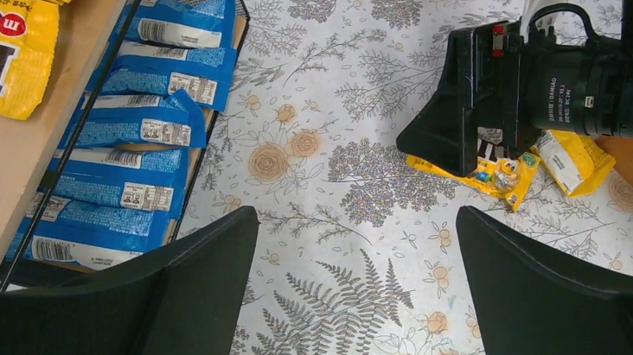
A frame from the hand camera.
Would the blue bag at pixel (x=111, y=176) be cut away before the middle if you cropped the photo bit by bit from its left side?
Yes.

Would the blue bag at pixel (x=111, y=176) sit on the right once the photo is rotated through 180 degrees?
Yes.

